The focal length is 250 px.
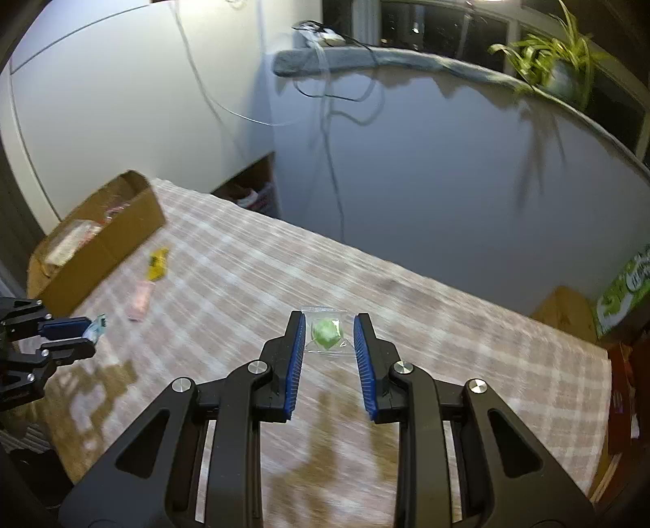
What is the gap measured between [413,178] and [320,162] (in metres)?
0.275

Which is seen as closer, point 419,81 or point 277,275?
point 277,275

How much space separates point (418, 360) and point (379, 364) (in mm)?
117

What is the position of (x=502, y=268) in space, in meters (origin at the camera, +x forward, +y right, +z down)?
(0.569, 0.491, 0.033)

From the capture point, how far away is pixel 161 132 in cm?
40.1

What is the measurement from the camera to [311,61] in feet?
1.570

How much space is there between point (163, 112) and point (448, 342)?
0.619 metres

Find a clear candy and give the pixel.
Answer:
[326, 332]

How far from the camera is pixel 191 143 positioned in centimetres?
48.5

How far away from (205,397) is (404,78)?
0.592 meters

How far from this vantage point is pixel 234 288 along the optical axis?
9.19 inches

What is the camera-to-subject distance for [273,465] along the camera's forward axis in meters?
0.127

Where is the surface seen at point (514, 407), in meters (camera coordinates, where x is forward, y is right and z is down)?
(0.133, 0.156, 0.126)

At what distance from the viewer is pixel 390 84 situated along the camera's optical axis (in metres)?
0.442

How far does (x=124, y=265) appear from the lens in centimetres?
25.8

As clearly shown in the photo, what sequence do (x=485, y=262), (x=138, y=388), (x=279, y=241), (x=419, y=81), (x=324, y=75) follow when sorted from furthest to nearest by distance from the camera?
(x=485, y=262), (x=324, y=75), (x=419, y=81), (x=279, y=241), (x=138, y=388)

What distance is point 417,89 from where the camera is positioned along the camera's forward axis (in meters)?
0.421

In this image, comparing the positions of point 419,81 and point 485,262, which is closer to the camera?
point 419,81
